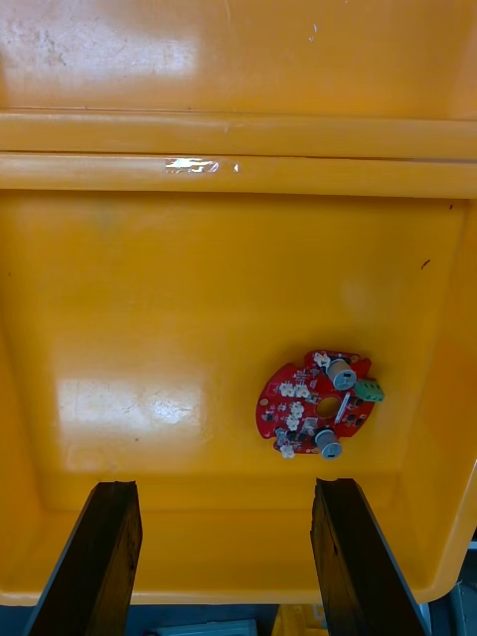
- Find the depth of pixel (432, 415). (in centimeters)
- Along the camera's viewing axis, pixel (432, 415) is 27.9 centimeters out.
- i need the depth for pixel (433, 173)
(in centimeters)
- Seen from the camera, pixel (433, 173) lies at a depth of 16.7 centimeters.
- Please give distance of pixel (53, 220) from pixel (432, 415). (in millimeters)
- The segment joining pixel (53, 220) and pixel (432, 415) has a length of 288 millimeters.
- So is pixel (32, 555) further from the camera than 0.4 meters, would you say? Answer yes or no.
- No
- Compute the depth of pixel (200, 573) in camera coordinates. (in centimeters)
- Looking through the camera, pixel (200, 573) is about 29.3 centimeters away.
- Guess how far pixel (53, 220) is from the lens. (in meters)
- In this image, the depth of pixel (53, 220) is roughly 0.234 meters.
